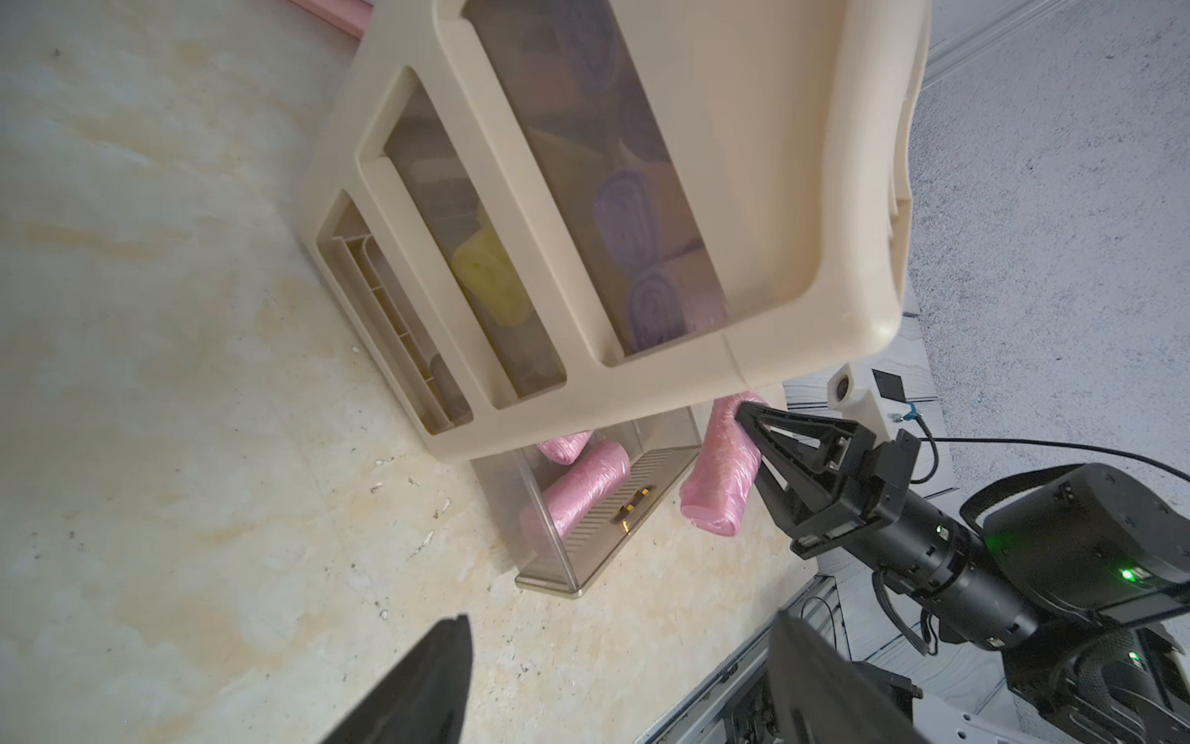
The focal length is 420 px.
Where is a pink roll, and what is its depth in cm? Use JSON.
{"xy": [716, 487], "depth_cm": 27.3}
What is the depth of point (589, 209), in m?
0.149
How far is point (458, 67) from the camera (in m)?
0.128
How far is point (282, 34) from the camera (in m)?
0.249
